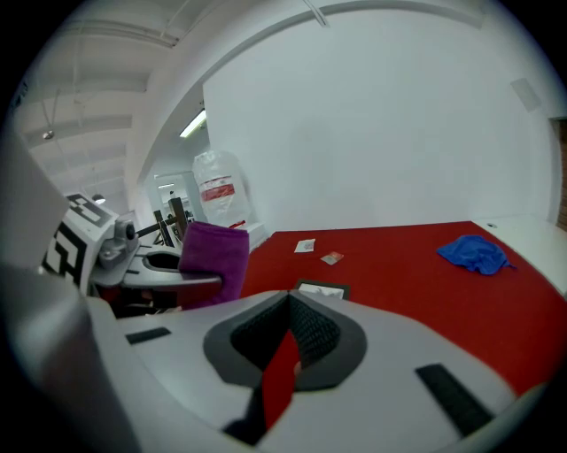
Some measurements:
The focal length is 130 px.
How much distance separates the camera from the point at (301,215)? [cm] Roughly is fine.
It's about 78 centimeters away.

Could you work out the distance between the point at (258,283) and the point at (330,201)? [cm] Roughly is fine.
Roughly 53 centimeters.

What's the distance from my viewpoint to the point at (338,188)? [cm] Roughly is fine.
Estimated at 65 centimeters.

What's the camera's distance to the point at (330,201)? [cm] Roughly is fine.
Estimated at 69 centimeters.

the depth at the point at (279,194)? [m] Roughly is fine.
That's 0.80 meters.

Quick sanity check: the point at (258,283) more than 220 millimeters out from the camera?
yes

